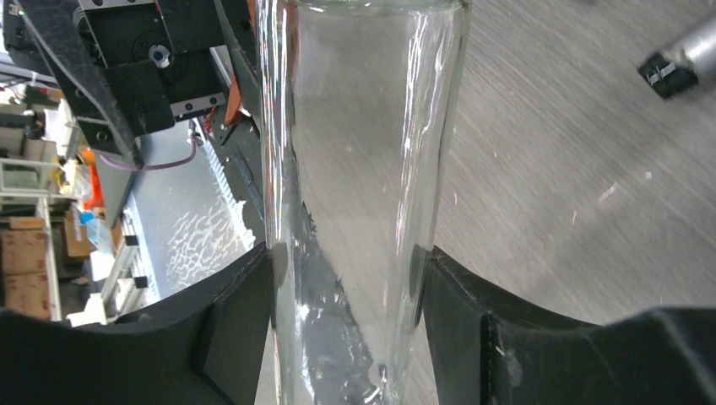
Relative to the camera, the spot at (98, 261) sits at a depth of 131.6 inches.
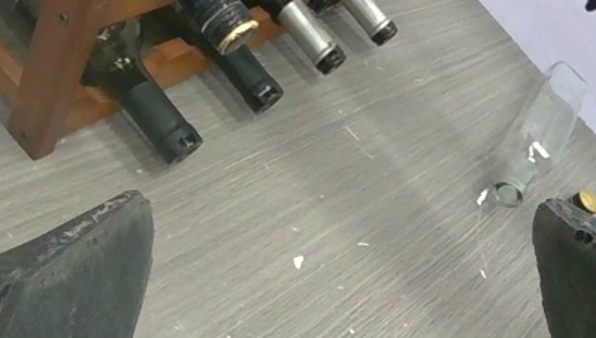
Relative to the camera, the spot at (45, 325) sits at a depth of 4.0 inches.
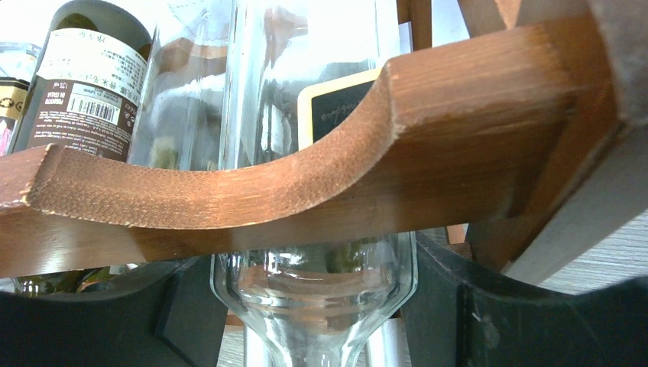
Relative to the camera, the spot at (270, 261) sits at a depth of 3.9 inches.
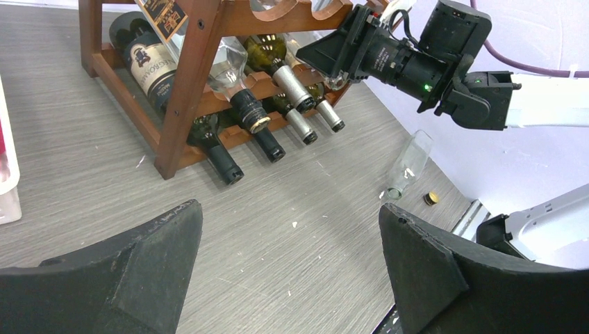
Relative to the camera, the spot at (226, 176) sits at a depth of 16.4 inches.
